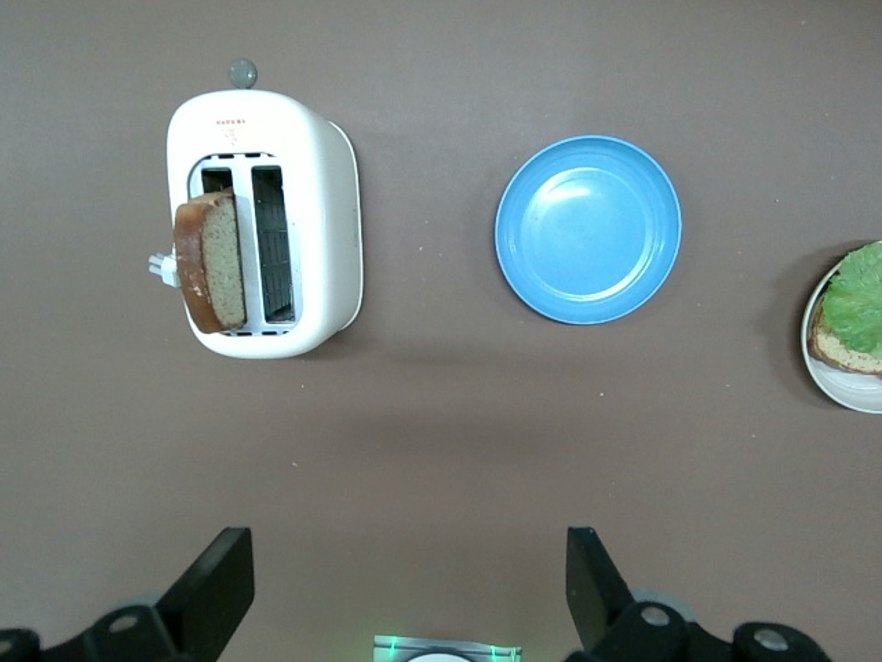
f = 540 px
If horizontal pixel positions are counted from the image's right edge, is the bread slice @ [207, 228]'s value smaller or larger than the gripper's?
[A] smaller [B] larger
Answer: [B]
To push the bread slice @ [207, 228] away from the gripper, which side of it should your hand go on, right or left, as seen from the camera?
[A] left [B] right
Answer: [B]
